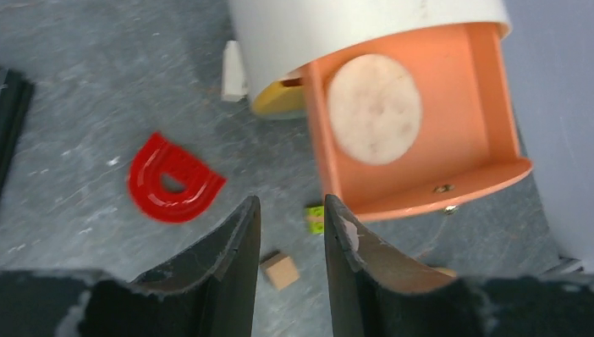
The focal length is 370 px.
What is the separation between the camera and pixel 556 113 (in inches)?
23.25

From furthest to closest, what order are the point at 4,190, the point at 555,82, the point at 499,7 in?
the point at 555,82 → the point at 4,190 → the point at 499,7

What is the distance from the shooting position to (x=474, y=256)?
55.0 centimetres

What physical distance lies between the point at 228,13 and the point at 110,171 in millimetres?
236

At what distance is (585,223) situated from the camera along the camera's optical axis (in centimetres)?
60.0

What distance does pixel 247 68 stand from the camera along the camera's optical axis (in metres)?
0.330

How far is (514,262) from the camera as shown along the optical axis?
57.7cm

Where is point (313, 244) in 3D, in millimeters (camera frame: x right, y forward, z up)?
(21, 466, -96)

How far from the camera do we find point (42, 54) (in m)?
0.380

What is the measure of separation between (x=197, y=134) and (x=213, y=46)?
0.365 ft

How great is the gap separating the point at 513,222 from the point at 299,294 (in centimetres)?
37.0

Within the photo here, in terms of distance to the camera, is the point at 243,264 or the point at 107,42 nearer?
the point at 243,264

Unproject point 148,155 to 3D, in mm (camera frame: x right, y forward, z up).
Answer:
(-160, 393, 14)

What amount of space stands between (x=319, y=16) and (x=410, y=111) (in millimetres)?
114

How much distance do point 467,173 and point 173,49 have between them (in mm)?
347

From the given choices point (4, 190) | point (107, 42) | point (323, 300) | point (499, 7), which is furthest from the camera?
point (323, 300)

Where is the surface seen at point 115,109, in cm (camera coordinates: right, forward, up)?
(-20.1, 40.0, 6.5)

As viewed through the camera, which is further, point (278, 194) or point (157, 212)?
point (278, 194)

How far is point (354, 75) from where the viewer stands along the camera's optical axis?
0.934 feet

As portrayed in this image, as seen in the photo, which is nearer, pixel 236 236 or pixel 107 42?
pixel 236 236

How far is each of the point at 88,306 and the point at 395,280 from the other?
0.173ft

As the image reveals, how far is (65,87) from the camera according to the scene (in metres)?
0.385

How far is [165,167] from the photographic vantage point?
0.397 m
